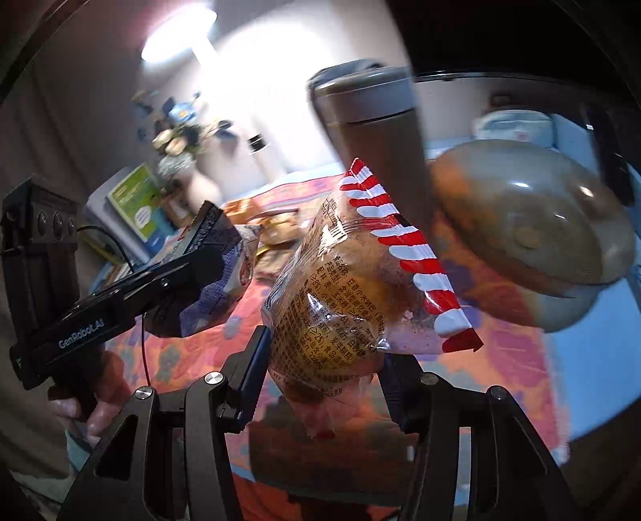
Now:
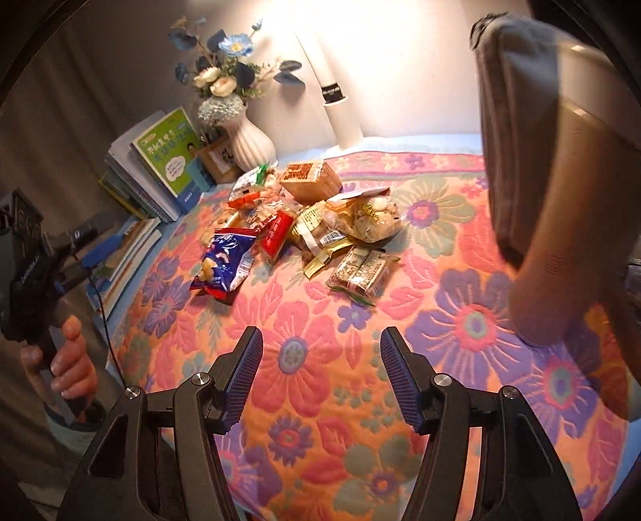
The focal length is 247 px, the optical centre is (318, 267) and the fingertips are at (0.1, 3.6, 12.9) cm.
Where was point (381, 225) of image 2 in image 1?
[281, 231]
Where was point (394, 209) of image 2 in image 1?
[293, 220]
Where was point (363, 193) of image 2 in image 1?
[269, 213]
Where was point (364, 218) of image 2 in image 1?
[270, 229]
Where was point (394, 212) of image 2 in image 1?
[292, 221]
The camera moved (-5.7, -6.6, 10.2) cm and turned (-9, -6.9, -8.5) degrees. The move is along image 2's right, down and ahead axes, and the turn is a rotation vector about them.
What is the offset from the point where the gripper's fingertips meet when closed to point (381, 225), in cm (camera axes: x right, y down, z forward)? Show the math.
In image 1: (281, 231)
Lens distortion: small
With the camera's turn undone = (281, 231) rotated by (9, 6.9, 8.5) degrees = (319, 188)
Disparity in x = 319 − 381 = -62 px
Pixels from centre = 319 − 318 = 1 px
Depth = (focal length × move right − pixels from centre × move ahead) ÷ disparity = (247 × (-5.7) − 1 × 10.2) ÷ (-62) = (-1407.9 − 10.2) ÷ (-62) = -1418.1 ÷ (-62) = 22.9 cm
Right of the camera ≈ 6.1 cm
Down from the camera ≈ -4.1 cm
From the fingertips = (right, down, depth) − fingertips = (6.1, -4.1, 22.9) − (0.1, 3.6, 12.9) = (6.0, -7.7, 10.0) cm
Would the fingertips close on that exact spot? no
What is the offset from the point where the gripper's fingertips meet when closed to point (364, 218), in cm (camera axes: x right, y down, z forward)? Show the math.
In image 1: (270, 229)
Lens distortion: small
With the camera's turn undone = (270, 229) rotated by (9, 6.9, 8.5) degrees = (308, 184)
Disparity in x = 308 − 364 = -56 px
Pixels from centre = 308 − 318 = -10 px
Depth = (focal length × move right − pixels from centre × move ahead) ÷ disparity = (247 × (-5.7) − (-10) × 10.2) ÷ (-56) = (-1407.9 − (-102)) ÷ (-56) = -1305.9 ÷ (-56) = 23.3 cm
Right of the camera ≈ 4.5 cm
Down from the camera ≈ -4.8 cm
From the fingertips = (right, down, depth) − fingertips = (4.5, -4.8, 23.3) − (0.1, 3.6, 12.9) = (4.4, -8.4, 10.4) cm
Would the fingertips close on that exact spot? no
